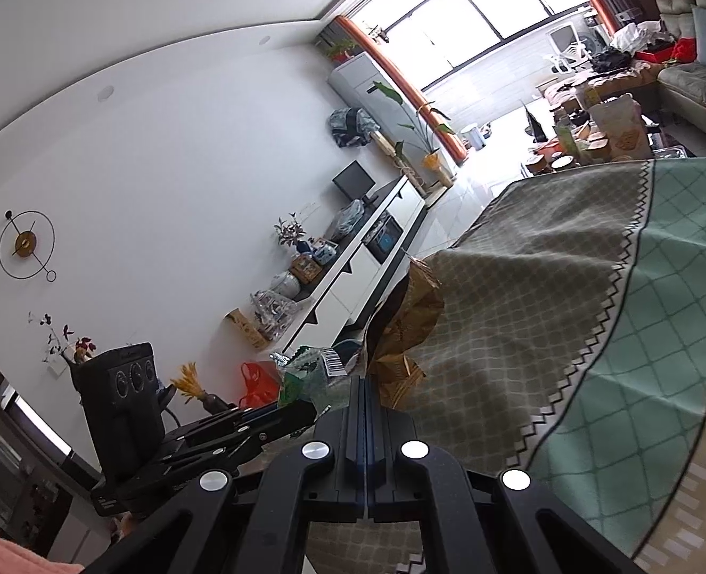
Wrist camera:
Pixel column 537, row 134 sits 1.2 meters from the camera.
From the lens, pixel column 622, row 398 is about 0.1 meters away.
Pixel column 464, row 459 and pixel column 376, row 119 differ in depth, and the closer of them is pixel column 464, row 459.
